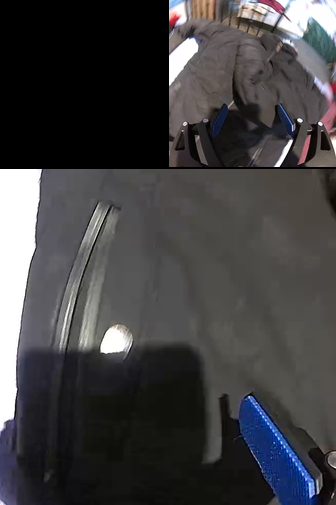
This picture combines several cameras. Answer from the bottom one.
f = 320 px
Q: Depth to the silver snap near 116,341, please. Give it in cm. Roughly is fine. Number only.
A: 15
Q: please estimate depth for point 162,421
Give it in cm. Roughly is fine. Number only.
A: 15
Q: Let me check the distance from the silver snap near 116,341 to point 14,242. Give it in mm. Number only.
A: 112
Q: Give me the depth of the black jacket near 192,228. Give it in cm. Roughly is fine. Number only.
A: 17
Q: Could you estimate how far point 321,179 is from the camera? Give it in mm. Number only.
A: 198
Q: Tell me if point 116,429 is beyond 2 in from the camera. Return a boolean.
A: true
